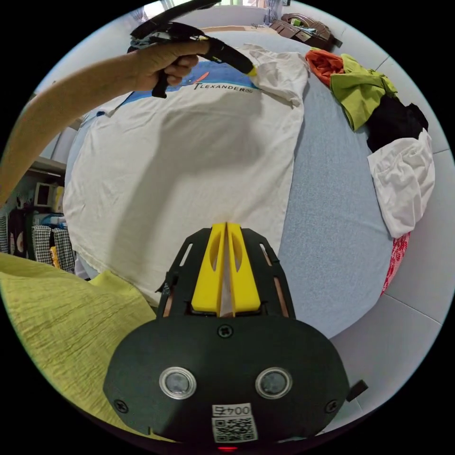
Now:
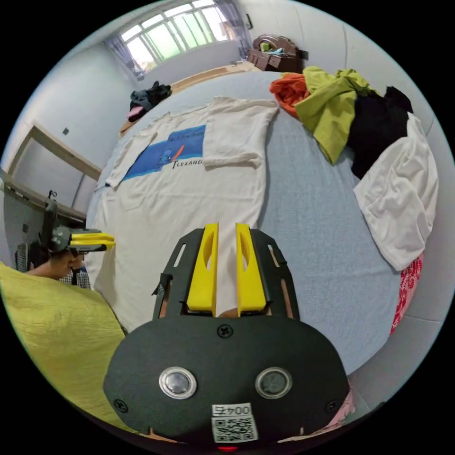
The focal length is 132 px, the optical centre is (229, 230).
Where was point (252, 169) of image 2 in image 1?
[289, 107]
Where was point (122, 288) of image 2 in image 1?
[112, 225]
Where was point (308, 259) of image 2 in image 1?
[333, 197]
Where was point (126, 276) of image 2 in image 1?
[118, 207]
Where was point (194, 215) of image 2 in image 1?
[223, 132]
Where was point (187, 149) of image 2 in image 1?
[214, 75]
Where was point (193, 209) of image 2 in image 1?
[222, 126]
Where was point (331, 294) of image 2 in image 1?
[347, 235]
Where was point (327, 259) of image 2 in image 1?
[346, 202]
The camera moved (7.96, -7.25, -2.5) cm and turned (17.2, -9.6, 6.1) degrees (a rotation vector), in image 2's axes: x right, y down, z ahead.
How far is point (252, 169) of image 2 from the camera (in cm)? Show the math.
In image 1: (289, 107)
Lens distortion: too large to triangulate
Depth by eye: about 24.5 cm
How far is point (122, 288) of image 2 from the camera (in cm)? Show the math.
In image 1: (112, 225)
Lens distortion: too large to triangulate
Depth by eye: about 25.5 cm
